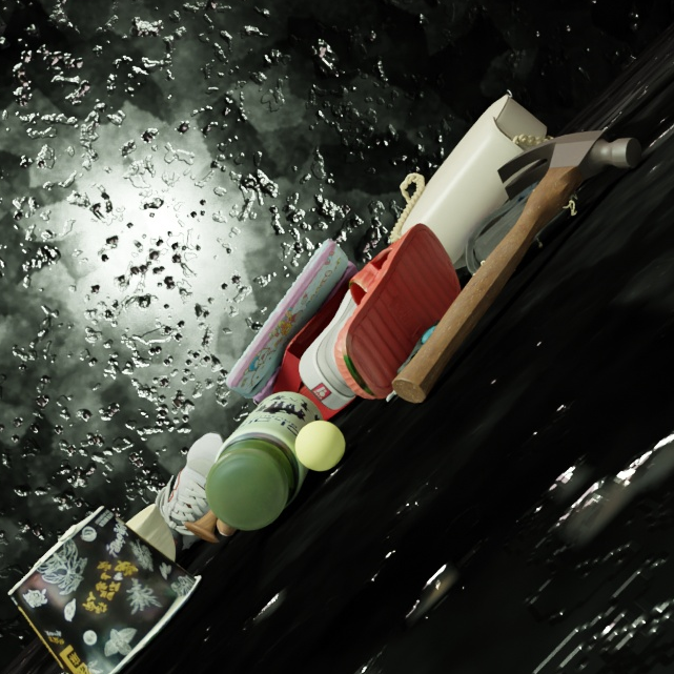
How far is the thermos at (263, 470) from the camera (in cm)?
85.6
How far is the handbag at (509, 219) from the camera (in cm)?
89.4
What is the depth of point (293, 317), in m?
1.170
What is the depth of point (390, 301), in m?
0.906
